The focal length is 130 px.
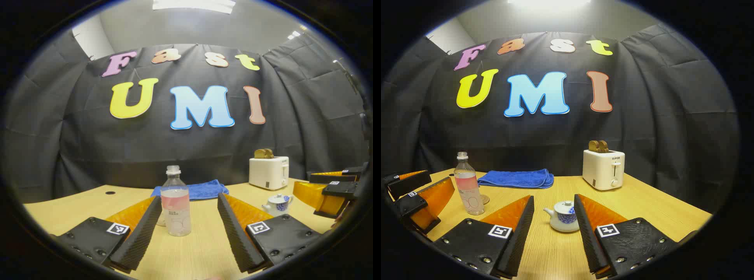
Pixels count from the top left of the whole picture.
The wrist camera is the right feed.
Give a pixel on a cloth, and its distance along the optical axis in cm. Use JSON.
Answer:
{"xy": [517, 178], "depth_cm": 51.8}

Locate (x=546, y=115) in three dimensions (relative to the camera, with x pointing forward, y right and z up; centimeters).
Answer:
(63.4, -10.5, 14.5)

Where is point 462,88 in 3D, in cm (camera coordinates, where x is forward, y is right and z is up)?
(52.4, -67.2, 40.2)

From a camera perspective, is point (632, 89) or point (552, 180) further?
point (632, 89)

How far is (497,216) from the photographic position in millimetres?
77

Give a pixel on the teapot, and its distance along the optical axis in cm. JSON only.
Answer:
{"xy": [564, 217], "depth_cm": 20.7}

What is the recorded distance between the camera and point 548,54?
0.65 metres

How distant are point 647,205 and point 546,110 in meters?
0.66

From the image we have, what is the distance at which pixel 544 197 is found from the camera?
1.313 ft

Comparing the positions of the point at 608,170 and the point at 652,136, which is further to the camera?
the point at 652,136

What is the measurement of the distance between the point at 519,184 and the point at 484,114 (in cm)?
48.4

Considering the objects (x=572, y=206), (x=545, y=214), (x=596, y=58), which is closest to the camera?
(x=572, y=206)

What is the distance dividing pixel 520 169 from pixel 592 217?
1.988ft

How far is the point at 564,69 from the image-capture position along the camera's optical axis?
25.95 inches

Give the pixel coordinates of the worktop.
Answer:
(653, 206)

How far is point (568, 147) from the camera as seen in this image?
2.134 feet

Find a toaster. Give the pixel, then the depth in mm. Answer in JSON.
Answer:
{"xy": [604, 168], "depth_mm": 434}

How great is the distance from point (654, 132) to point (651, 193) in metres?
0.41

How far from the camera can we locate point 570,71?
0.66 m

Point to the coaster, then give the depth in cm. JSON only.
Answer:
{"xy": [484, 199], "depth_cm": 30.3}

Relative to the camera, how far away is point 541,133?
0.63m

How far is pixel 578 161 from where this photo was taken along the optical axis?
25.96 inches
